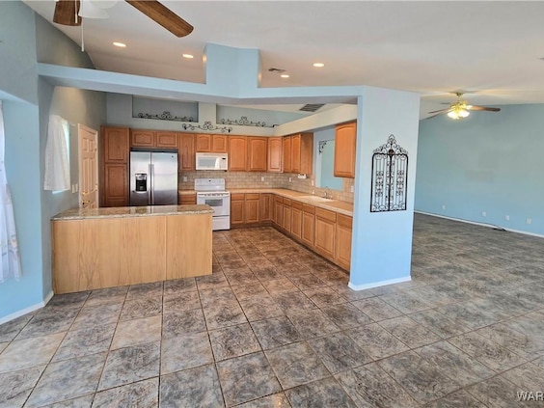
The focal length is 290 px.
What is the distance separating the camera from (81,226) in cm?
324

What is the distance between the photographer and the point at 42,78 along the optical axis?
2741mm

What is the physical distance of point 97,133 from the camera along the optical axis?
16.4ft

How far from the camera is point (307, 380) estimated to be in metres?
2.04

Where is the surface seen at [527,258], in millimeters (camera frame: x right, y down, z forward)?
(4232, 899, 5006)

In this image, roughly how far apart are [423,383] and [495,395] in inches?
17.0

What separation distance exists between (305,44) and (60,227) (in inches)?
131

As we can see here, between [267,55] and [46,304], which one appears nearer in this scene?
[46,304]

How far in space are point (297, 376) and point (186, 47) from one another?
137 inches

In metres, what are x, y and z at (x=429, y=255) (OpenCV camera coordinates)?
(2.67, 0.87, 5.06)

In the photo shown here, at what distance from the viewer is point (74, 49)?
346cm

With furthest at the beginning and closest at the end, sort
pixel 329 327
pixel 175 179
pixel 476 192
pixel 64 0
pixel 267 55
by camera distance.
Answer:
pixel 476 192 → pixel 175 179 → pixel 267 55 → pixel 329 327 → pixel 64 0

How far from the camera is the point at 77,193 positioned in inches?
154

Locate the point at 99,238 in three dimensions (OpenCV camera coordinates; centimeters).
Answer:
(-199, 40, 332)

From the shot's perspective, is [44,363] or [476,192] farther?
[476,192]

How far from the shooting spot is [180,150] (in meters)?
6.19

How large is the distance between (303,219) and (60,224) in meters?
3.60

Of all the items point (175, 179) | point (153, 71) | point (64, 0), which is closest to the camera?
point (64, 0)

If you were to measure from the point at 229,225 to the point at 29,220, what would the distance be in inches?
154

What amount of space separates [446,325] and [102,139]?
590 cm

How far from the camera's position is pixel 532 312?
3.18 meters

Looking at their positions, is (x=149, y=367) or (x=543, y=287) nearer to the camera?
(x=149, y=367)

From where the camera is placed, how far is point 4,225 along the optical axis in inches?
98.6
